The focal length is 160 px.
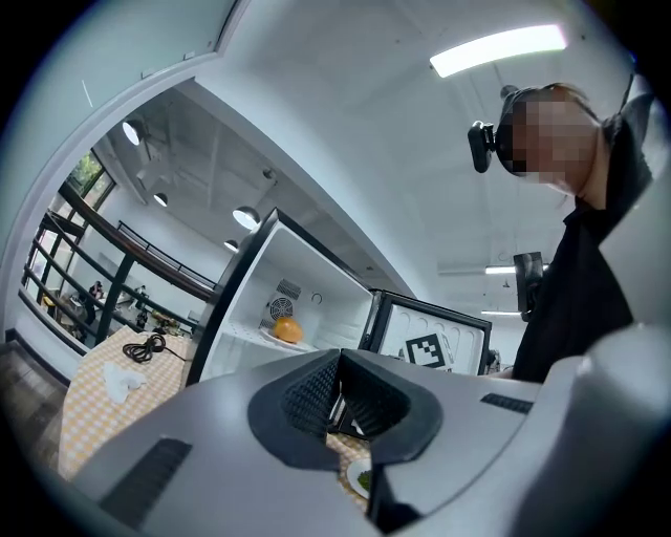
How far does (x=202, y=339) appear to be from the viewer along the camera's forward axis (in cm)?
20.5

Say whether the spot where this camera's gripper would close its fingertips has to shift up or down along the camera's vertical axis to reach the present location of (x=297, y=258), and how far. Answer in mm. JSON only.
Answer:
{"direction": "up", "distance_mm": 83}

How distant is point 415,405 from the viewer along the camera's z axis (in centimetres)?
4.5

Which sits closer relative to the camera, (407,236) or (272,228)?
(272,228)

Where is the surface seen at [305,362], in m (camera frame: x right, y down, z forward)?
(-0.019, 0.055, 0.085)

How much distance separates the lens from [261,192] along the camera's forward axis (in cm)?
273.9

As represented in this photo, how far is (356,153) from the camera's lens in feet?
5.718

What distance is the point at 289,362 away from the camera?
0.083 meters

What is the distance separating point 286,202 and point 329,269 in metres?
3.027

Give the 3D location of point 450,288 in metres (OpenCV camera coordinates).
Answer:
(3.574, 0.618, 4.397)

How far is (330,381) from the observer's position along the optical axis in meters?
0.091

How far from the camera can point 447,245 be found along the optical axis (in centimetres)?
316.5

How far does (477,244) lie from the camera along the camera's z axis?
9.052 ft

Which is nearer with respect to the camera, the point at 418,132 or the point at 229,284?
the point at 229,284

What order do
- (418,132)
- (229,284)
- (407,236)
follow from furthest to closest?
(407,236) > (418,132) > (229,284)

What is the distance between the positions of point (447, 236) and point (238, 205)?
4.623m

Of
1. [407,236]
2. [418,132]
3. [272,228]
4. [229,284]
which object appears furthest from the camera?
[407,236]

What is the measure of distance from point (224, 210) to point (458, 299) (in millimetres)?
7467

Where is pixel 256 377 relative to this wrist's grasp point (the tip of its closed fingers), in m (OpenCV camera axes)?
(-0.048, 0.000, -0.045)

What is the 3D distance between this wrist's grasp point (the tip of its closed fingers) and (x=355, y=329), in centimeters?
40.8

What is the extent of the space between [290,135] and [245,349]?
1635mm

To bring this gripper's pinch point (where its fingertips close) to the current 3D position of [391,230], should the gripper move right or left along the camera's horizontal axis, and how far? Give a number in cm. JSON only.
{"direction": "right", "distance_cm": 78.4}

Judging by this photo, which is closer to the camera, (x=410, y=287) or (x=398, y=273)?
(x=398, y=273)

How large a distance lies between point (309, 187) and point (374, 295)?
4.237 feet

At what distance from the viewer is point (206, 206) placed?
3204 mm

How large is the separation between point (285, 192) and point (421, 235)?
9.265 feet

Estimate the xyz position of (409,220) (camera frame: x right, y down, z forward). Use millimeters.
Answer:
(1285, -877, 2631)
